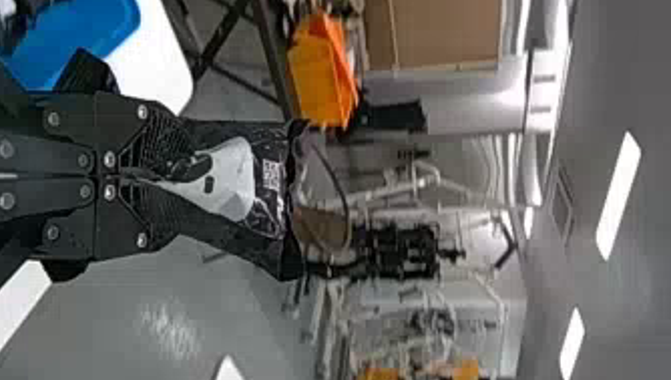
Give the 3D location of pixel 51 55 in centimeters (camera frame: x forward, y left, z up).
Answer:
(45.4, 30.4, 14.4)

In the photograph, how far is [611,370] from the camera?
4022 millimetres

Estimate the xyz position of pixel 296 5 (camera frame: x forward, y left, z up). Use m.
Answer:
(1.415, 0.130, 0.612)

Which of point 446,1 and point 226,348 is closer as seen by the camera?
point 226,348

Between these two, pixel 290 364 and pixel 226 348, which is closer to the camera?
pixel 226 348

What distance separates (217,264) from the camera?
2.505 meters

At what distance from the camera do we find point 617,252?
3731mm

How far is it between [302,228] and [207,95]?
0.984 metres

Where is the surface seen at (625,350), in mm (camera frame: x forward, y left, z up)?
(3721, -2445, -1354)

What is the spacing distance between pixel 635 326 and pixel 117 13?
13.943ft

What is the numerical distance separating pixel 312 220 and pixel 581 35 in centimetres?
336.3

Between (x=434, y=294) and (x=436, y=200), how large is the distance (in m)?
1.074

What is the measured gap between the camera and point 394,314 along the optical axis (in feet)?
16.627

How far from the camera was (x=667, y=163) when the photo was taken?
294.7 cm

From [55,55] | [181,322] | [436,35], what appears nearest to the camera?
[55,55]

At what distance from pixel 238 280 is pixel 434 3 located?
2497mm

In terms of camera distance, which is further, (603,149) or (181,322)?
(603,149)

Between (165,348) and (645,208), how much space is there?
3.402 meters

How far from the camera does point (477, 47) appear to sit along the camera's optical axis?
3.501 metres

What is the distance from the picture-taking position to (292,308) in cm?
344.3

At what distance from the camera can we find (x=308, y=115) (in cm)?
150.7

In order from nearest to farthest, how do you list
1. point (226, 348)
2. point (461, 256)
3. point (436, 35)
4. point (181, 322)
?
point (181, 322), point (226, 348), point (461, 256), point (436, 35)

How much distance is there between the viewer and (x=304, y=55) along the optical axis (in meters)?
1.378
